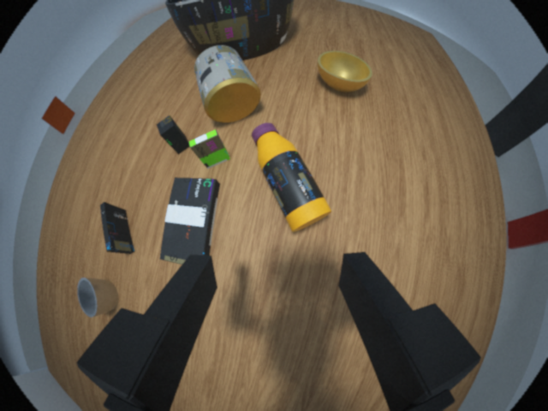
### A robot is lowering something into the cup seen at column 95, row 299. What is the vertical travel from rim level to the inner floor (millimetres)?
40

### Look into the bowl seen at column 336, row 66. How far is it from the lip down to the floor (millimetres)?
39

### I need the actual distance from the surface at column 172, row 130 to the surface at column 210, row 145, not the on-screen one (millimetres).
61

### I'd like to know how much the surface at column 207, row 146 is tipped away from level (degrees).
90

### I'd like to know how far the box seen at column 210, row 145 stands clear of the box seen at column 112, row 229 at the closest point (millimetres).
142

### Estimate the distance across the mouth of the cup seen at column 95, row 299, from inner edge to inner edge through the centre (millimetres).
48

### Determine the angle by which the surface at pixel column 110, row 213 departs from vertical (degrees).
0

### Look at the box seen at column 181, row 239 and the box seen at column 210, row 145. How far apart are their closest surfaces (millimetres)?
19

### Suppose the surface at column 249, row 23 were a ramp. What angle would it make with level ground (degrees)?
84

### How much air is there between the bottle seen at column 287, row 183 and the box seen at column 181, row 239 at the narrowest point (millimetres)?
51

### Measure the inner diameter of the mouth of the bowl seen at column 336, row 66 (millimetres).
77

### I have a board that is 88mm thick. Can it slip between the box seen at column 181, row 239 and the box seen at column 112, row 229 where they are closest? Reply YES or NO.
NO.

